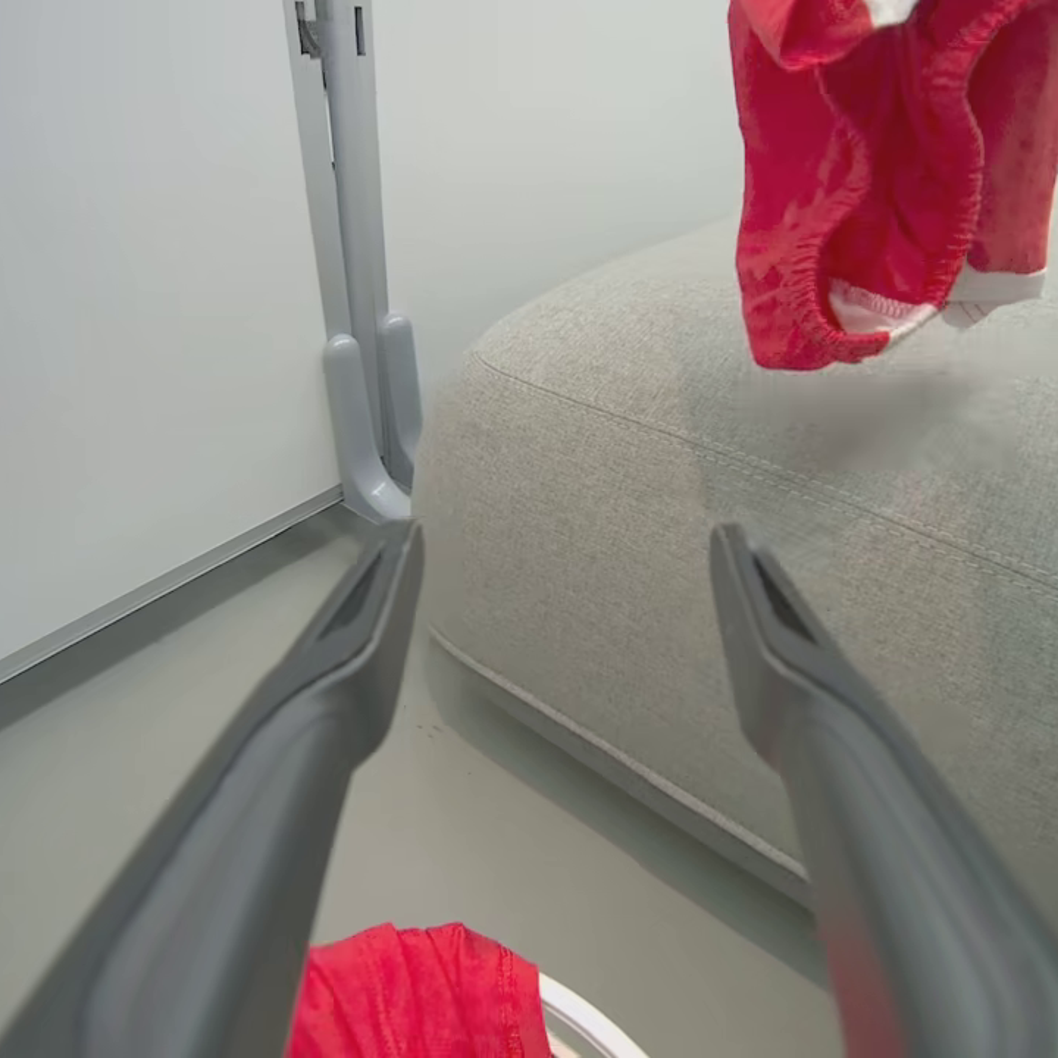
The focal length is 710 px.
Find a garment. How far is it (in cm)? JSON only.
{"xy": [901, 93], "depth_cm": 26.3}
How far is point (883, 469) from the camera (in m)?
0.346
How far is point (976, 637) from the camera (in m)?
0.314
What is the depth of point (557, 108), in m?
0.795
